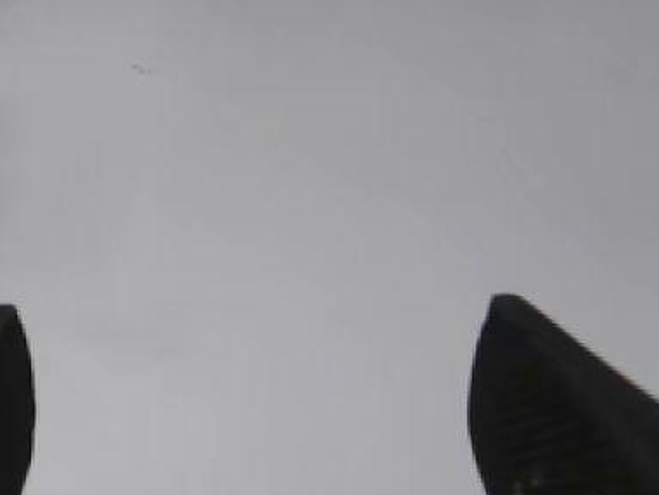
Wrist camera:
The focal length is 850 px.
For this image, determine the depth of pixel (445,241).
39.2 cm.

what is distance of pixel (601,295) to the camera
38.0 cm.

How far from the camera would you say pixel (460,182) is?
41.3 cm.

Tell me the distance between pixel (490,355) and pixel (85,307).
28.0 cm.

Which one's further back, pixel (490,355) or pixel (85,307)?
Pixel (85,307).

